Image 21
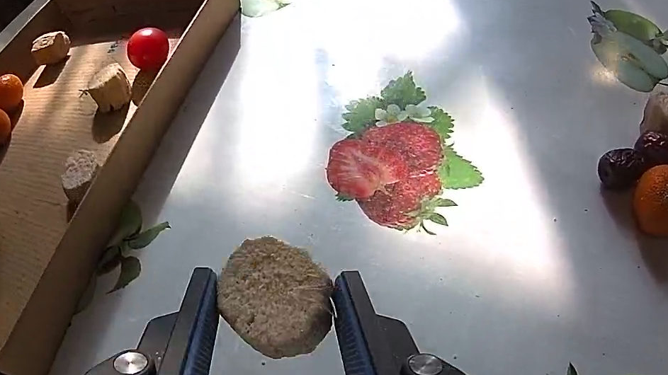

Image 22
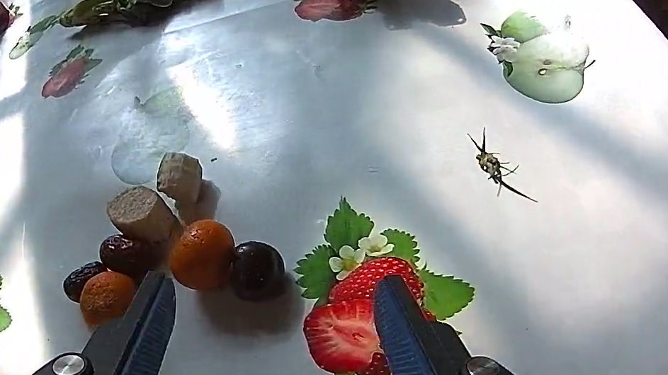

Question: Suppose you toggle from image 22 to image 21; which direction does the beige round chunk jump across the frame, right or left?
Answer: right

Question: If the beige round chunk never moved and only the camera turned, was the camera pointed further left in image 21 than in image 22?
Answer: yes

